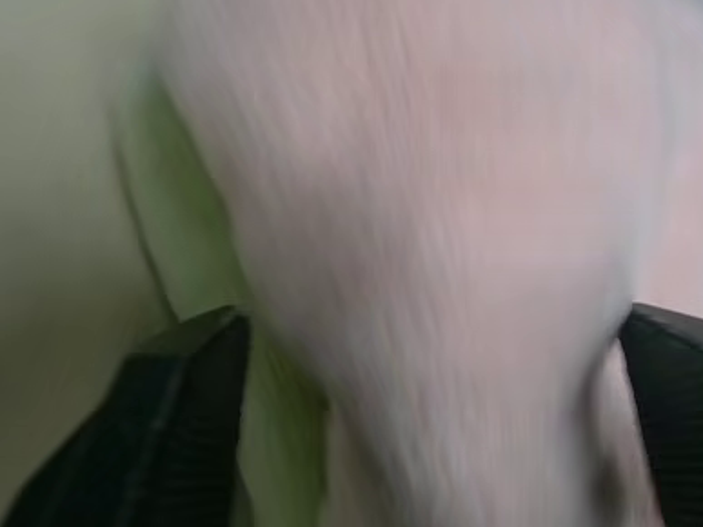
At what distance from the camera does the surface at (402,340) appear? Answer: From the viewpoint of this photo, the surface at (402,340) is 77 millimetres away.
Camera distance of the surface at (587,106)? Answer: The camera is separated from the surface at (587,106) by 90 millimetres.
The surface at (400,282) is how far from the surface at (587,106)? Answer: In the real scene, the surface at (587,106) and the surface at (400,282) are separated by 35 millimetres, point to point.
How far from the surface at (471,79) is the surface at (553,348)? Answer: distance from the surface at (553,348) to the surface at (471,79) is roughly 33 millimetres
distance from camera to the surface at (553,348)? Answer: From the viewpoint of this photo, the surface at (553,348) is 85 millimetres away.
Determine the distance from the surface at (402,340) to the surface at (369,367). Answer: Between the surface at (402,340) and the surface at (369,367), the distance is 5 millimetres.
